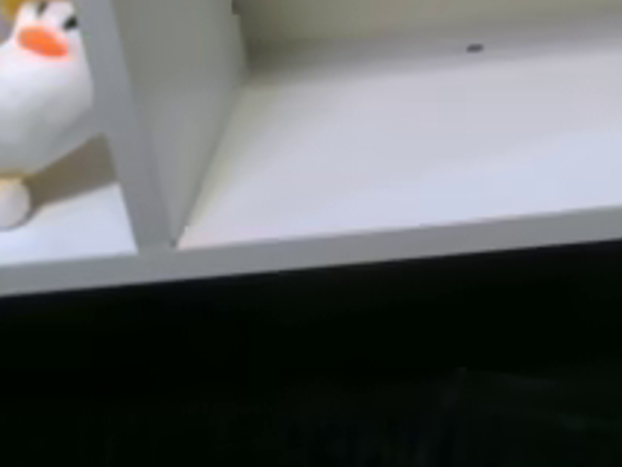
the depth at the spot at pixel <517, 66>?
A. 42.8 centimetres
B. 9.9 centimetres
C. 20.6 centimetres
A.
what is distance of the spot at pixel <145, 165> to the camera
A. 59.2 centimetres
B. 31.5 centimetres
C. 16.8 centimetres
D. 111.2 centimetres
B.
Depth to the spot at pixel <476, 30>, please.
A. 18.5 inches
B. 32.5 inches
A.
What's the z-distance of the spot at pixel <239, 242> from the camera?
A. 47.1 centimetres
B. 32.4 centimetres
B.
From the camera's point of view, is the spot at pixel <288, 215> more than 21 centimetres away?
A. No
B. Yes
B.
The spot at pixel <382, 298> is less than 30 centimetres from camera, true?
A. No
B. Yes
A.
